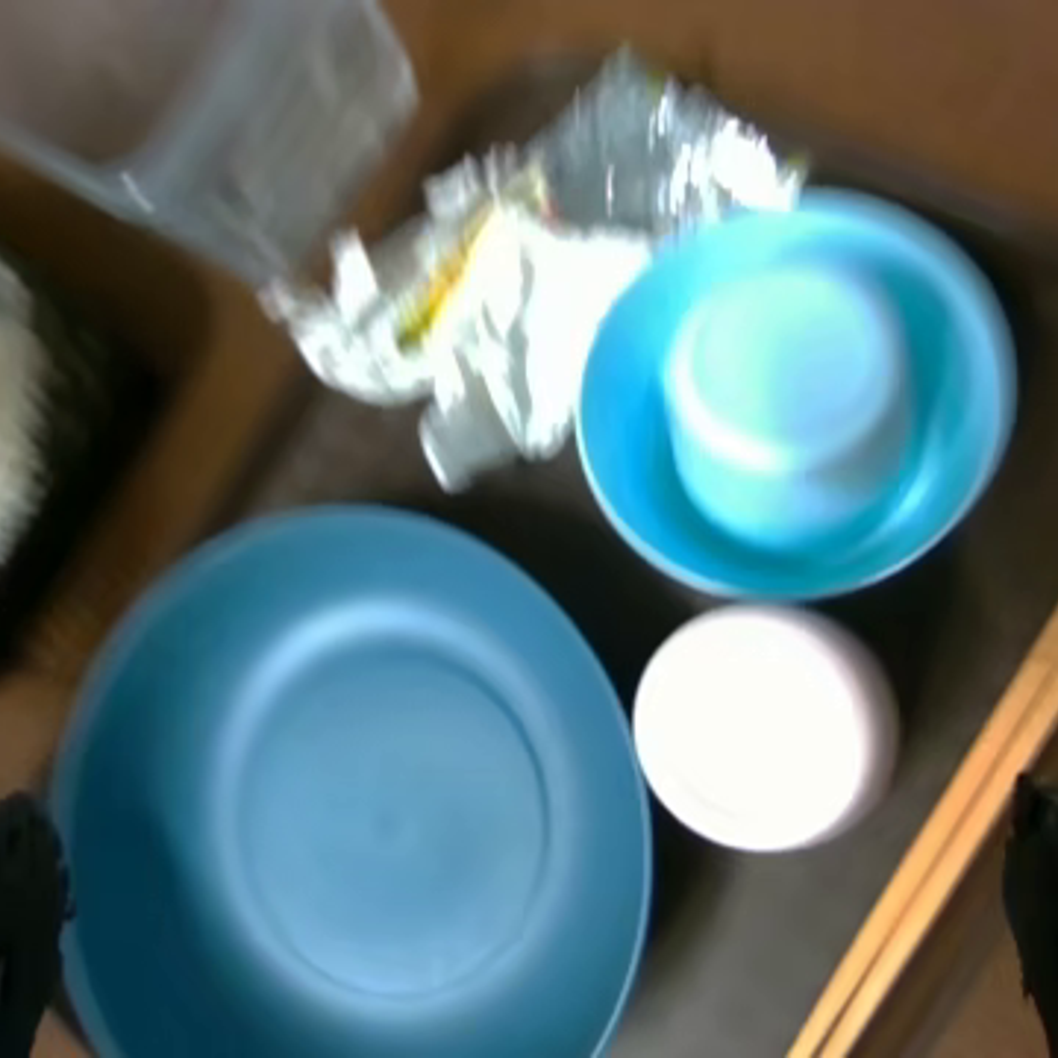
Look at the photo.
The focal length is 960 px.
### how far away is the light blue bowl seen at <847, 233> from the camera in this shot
Depth: 27.6cm.

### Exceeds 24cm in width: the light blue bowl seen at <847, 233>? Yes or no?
No

